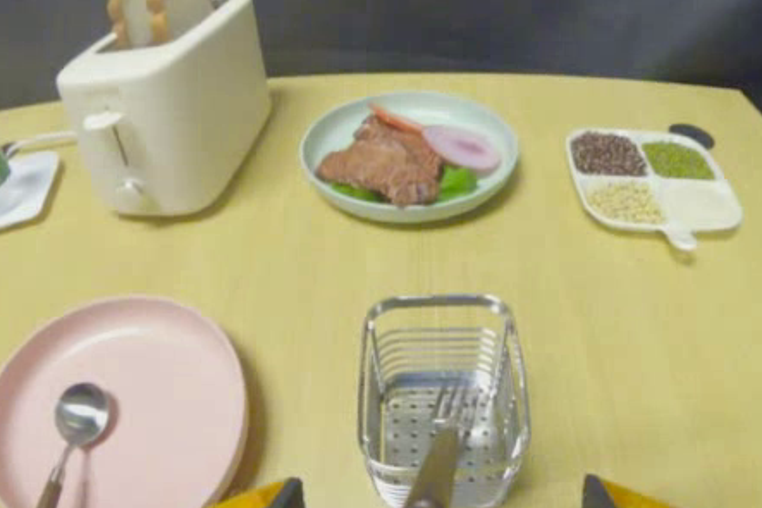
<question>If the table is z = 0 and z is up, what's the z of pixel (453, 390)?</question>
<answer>Its height is 18 millimetres.</answer>
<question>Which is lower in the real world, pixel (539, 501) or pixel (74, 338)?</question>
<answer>It's pixel (539, 501).</answer>
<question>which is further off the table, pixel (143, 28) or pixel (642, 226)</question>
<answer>It's pixel (143, 28).</answer>
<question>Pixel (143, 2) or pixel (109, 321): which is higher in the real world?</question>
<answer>It's pixel (143, 2).</answer>
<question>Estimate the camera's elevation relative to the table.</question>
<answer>It's 326 millimetres up.</answer>
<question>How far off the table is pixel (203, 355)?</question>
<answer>Its height is 16 millimetres.</answer>
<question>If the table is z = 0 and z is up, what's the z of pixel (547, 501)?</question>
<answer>It's 0 millimetres up.</answer>
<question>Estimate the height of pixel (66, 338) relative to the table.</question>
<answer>Its height is 23 millimetres.</answer>
